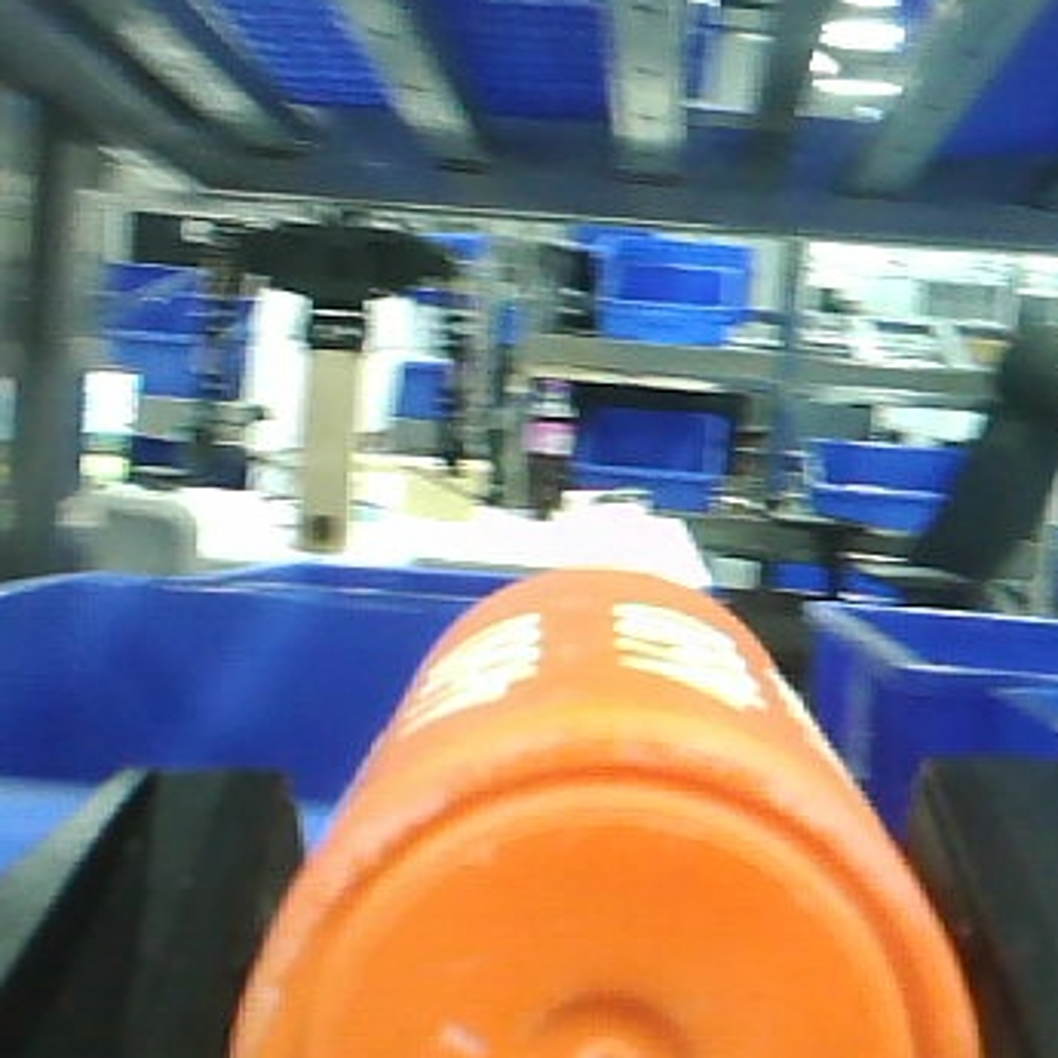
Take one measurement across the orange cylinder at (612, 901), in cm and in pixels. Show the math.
Real span ≈ 3.9 cm
Endpoints: (286, 901), (924, 901)
Apparent span = 924 - 286 = 638 px
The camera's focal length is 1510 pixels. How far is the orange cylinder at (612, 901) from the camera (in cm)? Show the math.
Depth = focal length × real span / apparent span = 1510 × 3.9 / 638 = 9.2 cm
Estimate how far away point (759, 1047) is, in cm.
8.8
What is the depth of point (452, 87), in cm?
91.4
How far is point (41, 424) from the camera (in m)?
0.99
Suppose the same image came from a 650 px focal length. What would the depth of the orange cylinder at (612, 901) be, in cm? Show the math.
Depth = focal length × real span / apparent span = 650 × 3.9 / 638 = 4.0 cm
